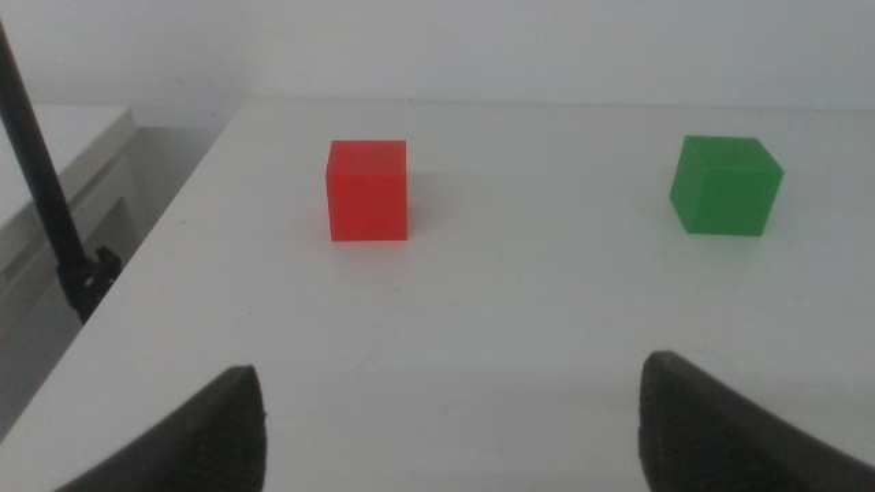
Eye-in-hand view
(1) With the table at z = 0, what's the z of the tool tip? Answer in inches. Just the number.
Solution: 5.6
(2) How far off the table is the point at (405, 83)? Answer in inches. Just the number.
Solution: 0.9
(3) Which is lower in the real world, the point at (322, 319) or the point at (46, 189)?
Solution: point at (322, 319)
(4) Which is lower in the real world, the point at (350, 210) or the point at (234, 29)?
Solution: point at (350, 210)
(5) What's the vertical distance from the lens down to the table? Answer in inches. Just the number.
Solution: 9.2
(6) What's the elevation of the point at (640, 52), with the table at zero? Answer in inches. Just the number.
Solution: 2.1
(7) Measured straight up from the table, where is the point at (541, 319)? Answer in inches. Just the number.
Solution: 0.0
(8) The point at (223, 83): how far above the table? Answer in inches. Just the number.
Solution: 0.8
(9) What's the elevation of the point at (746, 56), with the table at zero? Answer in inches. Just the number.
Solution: 2.1
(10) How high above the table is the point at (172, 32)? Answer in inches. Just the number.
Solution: 2.7
